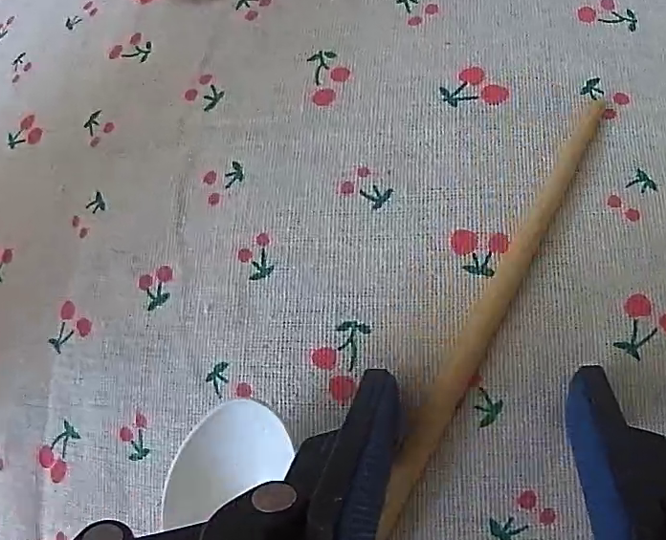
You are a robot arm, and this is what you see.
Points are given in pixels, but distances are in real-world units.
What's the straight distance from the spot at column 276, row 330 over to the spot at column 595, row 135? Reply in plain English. Straight-line distance, the spot at column 276, row 330 to the spot at column 595, row 135: 0.092 meters.
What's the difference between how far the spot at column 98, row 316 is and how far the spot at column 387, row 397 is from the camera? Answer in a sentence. How much farther the spot at column 98, row 316 is than the spot at column 387, row 397 from the camera: 0.041 meters.
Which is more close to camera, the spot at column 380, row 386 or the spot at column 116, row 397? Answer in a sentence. Of the spot at column 380, row 386 and the spot at column 116, row 397, the shallower in depth is the spot at column 380, row 386.
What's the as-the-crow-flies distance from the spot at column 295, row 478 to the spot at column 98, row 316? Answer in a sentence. In the real scene, the spot at column 295, row 478 and the spot at column 98, row 316 are separated by 0.088 meters, point to point.
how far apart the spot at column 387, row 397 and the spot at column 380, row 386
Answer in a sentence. The spot at column 387, row 397 and the spot at column 380, row 386 are 0.003 meters apart.
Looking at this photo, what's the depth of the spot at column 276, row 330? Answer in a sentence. In camera coordinates, the spot at column 276, row 330 has a depth of 0.140 meters.
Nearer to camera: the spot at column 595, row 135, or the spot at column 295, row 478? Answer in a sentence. Out of the spot at column 595, row 135 and the spot at column 295, row 478, closest to the camera is the spot at column 295, row 478.
